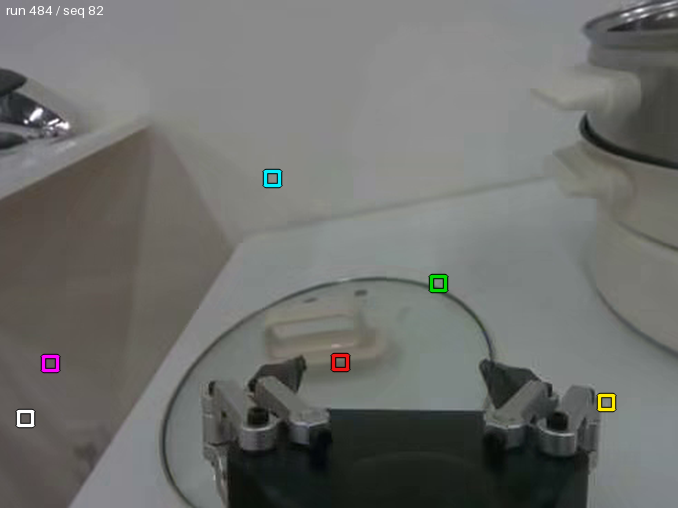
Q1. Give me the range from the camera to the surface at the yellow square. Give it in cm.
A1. ~29.0 cm

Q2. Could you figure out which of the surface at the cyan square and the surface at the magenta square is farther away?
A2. The surface at the magenta square

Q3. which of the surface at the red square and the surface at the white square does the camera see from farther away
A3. The surface at the white square

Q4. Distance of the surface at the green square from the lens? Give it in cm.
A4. ~46.9 cm

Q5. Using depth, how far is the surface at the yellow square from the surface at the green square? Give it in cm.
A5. ~20.6 cm

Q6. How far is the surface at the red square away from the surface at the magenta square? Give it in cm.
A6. ~76.0 cm

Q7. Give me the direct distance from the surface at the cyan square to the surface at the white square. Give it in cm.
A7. ~78.8 cm

